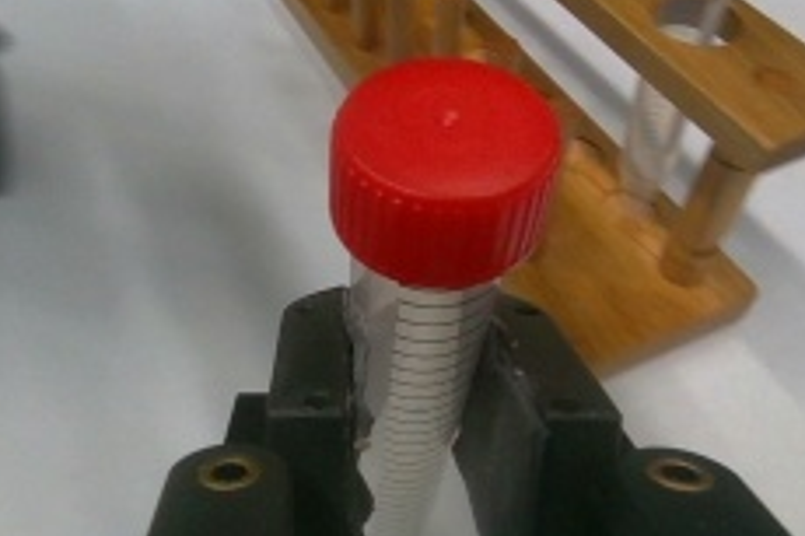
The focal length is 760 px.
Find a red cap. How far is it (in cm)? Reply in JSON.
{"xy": [446, 134], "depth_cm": 5.6}
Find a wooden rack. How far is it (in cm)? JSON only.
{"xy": [631, 278], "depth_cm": 23.6}
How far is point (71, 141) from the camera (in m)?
0.306
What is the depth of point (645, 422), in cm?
22.5
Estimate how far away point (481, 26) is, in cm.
31.4
